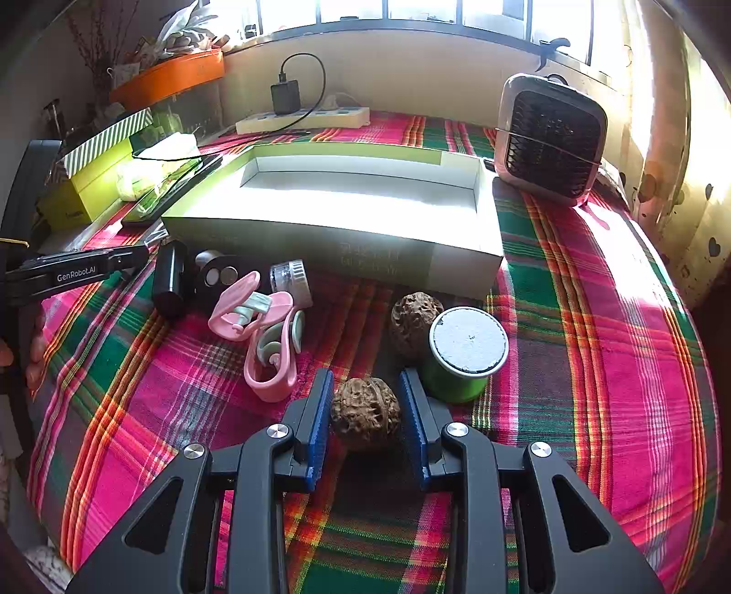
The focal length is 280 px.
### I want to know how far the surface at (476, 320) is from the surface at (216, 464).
11.2 centimetres

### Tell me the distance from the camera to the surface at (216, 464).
6.5 centimetres

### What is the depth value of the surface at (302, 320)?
14.2 centimetres

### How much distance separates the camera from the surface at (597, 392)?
11.5 centimetres

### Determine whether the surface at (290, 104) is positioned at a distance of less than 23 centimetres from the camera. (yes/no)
No

